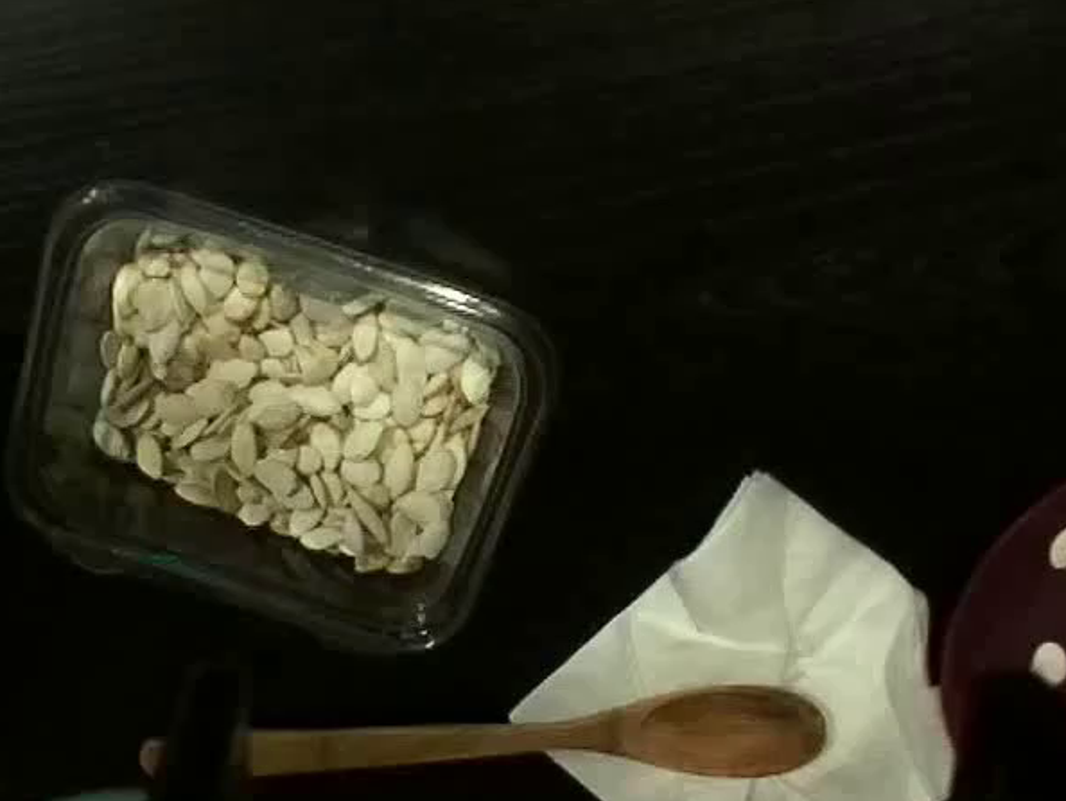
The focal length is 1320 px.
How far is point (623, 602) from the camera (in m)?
0.548
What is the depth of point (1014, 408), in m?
0.492
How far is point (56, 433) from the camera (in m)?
0.515
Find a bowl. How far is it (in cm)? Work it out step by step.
Location: (103, 512)
Edge pixels: (28, 347), (513, 499)
Apparent size = √((513 - 28)² + (499 - 347)²) = 508 px
Physical size ≈ 19.1 cm
Distance = focal length · physical size / apparent size = 1320 · 19.1 / 508 = 49.6 cm
